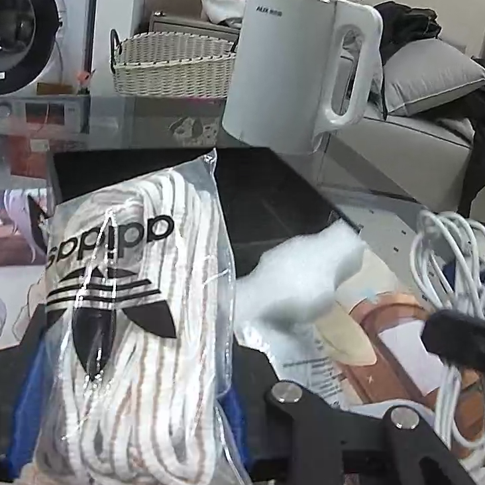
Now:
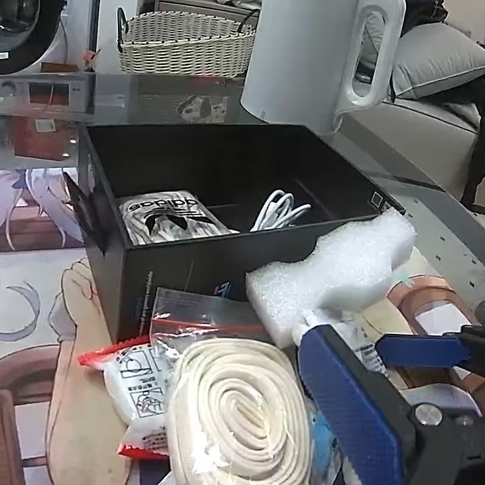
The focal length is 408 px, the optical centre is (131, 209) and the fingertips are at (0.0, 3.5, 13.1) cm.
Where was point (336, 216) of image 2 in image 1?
[293, 233]
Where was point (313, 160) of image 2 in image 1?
[276, 180]
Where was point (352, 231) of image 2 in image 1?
[297, 246]
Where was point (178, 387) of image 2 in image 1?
[109, 384]
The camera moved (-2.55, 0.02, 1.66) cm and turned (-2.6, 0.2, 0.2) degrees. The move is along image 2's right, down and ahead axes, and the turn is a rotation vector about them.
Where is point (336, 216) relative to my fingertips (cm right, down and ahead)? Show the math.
In image 1: (293, 233)
Lens distortion: too large to triangulate
Estimated depth ~ 26.3 cm
Right of the camera ~ 14.6 cm
Down from the camera ~ 0.5 cm
Offset = (right, down, depth) - fingertips = (14.6, 0.5, 26.3) - (0.0, 3.5, 13.1) = (14.6, -3.0, 13.2) cm
Between the fingers? no
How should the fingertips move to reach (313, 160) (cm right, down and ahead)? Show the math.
In image 1: (276, 180)
Lens distortion: too large to triangulate
Estimated depth ~ 28.4 cm
Right of the camera ~ 13.7 cm
Down from the camera ~ -3.7 cm
Offset = (right, down, depth) - fingertips = (13.7, -3.7, 28.4) - (0.0, 3.5, 13.1) = (13.7, -7.2, 15.3) cm
Between the fingers? no
